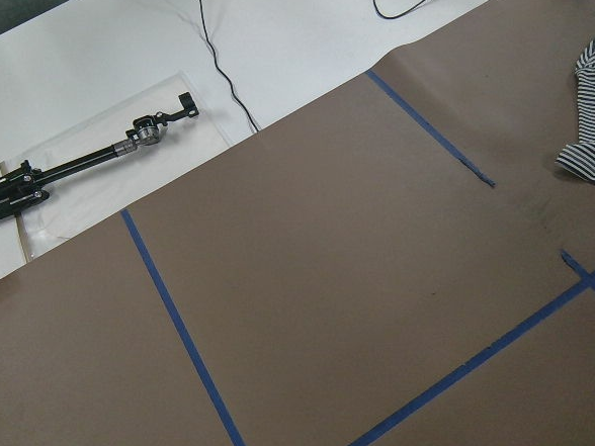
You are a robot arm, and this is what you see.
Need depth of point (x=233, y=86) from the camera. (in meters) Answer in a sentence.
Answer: Point (x=233, y=86) is at a depth of 0.860m.
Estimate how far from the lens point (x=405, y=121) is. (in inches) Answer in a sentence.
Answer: Relative to the camera, point (x=405, y=121) sits at a depth of 25.3in.
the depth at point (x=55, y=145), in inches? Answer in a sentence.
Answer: Looking through the camera, point (x=55, y=145) is about 33.3in away.
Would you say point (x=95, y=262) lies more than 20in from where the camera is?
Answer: yes
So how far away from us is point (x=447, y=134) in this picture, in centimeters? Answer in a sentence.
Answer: Point (x=447, y=134) has a depth from the camera of 62.3cm.
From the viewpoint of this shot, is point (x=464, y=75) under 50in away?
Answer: yes
